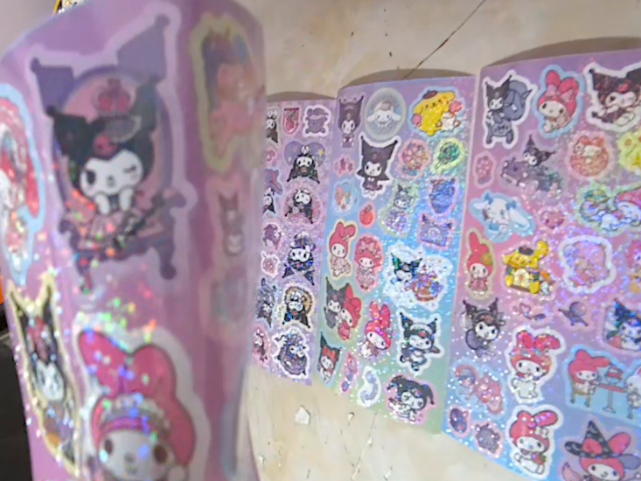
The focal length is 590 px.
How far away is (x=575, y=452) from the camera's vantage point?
10.98 inches

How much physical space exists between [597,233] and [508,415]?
84 millimetres

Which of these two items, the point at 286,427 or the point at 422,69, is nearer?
the point at 422,69

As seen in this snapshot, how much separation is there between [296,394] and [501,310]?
151 mm

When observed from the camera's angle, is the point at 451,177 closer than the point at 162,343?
No

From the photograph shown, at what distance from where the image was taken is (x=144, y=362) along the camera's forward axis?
0.076m

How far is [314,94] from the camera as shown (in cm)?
38.7

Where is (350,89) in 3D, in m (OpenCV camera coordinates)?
(0.013, -0.083, 0.359)

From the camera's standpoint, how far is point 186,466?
0.078 m

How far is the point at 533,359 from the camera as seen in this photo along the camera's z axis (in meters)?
0.288

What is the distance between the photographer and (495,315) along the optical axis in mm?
302

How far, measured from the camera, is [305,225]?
0.386m

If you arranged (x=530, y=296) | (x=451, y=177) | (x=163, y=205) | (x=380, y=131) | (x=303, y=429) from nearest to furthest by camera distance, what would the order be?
(x=163, y=205), (x=530, y=296), (x=451, y=177), (x=380, y=131), (x=303, y=429)

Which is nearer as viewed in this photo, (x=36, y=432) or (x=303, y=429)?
(x=36, y=432)

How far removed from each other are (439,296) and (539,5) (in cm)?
13.4

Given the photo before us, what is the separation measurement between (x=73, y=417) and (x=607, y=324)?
24.1cm

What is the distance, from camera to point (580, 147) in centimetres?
27.5

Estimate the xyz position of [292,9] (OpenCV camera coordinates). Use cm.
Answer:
(-2.2, -14.6, 40.1)

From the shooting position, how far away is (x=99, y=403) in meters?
0.076

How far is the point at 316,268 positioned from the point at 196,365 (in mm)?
306

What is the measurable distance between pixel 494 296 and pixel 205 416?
0.797 feet

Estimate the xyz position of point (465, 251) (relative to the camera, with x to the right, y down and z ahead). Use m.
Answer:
(0.066, 0.004, 0.317)

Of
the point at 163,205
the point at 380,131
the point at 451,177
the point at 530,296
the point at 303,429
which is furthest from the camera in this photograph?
the point at 303,429
